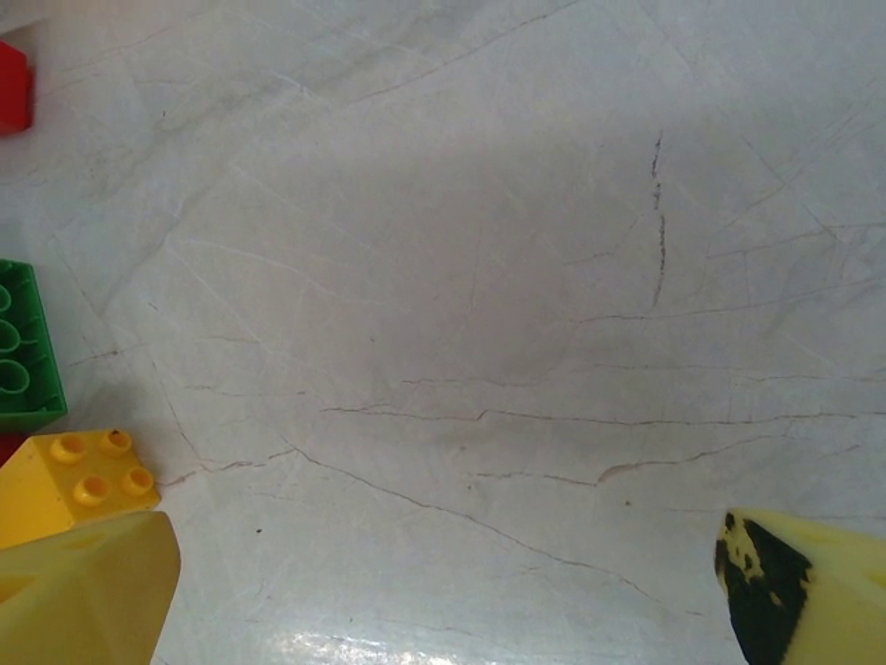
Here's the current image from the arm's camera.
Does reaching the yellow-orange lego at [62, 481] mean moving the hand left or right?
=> left
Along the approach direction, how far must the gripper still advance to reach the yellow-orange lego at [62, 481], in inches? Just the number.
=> 2.2
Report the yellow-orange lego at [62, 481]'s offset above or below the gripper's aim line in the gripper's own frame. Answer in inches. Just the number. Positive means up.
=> -1.5
